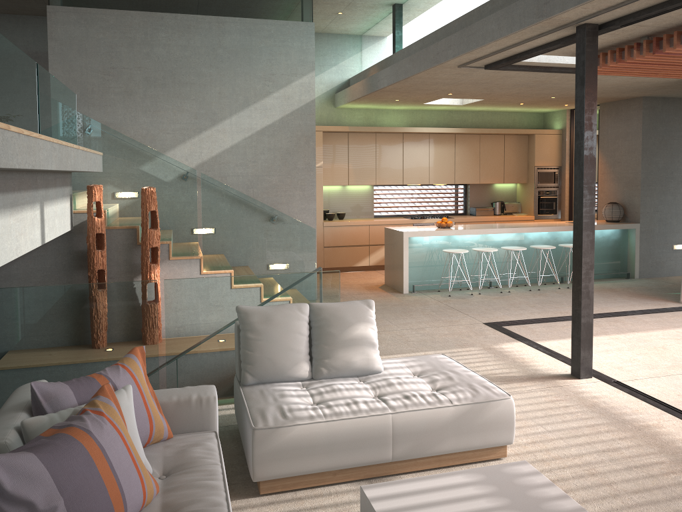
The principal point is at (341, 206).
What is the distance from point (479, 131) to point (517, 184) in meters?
1.67

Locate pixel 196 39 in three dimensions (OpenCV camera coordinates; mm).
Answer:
(-1855, -2153, 7570)

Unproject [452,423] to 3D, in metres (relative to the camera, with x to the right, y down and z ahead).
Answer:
(0.65, 1.26, 3.42)

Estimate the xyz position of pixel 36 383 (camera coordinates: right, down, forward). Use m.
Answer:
(-1.28, 0.74, 2.47)

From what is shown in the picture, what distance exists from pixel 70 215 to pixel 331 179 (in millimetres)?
5328

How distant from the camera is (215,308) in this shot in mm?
4396

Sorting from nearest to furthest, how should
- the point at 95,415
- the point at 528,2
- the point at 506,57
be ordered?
the point at 95,415
the point at 528,2
the point at 506,57

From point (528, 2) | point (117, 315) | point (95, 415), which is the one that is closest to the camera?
point (95, 415)

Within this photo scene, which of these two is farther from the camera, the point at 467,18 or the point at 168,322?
the point at 467,18

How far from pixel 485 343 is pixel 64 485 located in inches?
187

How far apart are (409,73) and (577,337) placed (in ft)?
12.5

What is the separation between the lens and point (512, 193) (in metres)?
11.9

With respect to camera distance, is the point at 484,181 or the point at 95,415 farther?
the point at 484,181

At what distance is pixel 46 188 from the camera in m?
4.78

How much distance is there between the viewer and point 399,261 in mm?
8655

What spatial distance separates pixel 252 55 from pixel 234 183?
171 centimetres

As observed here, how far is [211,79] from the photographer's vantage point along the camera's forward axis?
25.1 feet

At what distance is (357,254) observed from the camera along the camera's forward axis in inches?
412

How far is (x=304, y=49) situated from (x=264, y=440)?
19.3ft

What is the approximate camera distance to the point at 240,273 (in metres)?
6.55

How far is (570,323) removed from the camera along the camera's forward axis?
686cm

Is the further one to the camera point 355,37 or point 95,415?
point 355,37

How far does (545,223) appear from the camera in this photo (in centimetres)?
968
